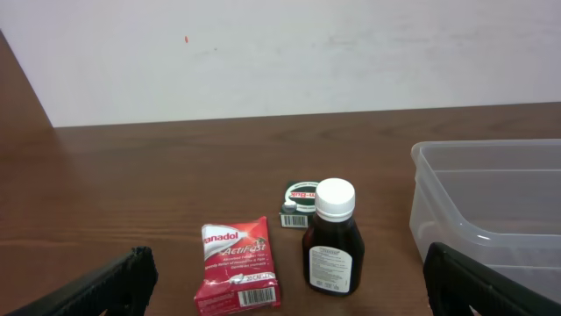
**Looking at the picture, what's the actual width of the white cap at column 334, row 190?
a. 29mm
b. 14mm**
a

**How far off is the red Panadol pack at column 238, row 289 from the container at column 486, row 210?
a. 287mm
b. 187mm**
a

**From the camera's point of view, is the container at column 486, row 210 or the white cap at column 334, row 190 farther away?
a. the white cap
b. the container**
b

